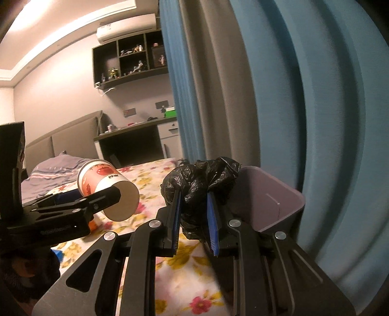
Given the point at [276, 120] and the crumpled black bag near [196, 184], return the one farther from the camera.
I'd go with the point at [276, 120].
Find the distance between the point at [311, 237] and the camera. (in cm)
Roughly 20.3 centimetres.
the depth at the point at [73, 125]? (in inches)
The camera is 62.1 inches from the point at [73, 125].
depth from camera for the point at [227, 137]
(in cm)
Close to 51.4 centimetres.
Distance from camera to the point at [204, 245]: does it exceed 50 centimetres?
no
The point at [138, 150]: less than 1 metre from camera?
no
